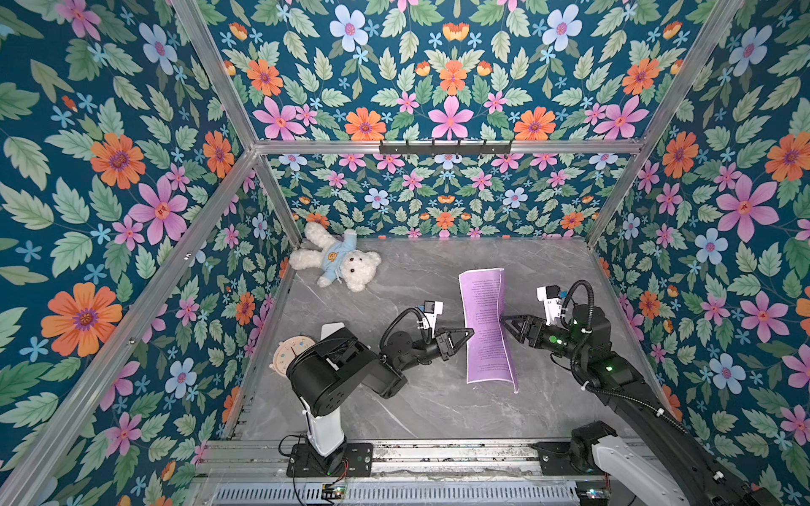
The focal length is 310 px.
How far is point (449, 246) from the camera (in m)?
1.226
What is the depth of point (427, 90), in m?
0.833
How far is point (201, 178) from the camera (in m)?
0.767
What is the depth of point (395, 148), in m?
0.932
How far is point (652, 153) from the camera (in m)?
0.941
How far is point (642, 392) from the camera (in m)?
0.525
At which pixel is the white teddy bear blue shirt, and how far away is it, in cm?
(338, 258), 105.1 cm
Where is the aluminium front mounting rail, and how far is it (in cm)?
(233, 463), 76.3 cm
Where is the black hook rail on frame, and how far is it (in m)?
(407, 149), 0.930 m
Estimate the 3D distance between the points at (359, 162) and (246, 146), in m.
0.333
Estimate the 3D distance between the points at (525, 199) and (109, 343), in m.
1.139
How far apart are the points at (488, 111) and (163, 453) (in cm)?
114.4
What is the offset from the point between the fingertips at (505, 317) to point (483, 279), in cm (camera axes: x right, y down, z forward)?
-4.3, -9.2, 6.0
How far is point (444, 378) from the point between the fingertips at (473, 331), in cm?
20.0
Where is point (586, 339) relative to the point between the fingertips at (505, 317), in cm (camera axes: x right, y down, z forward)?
10.5, 1.0, -18.5
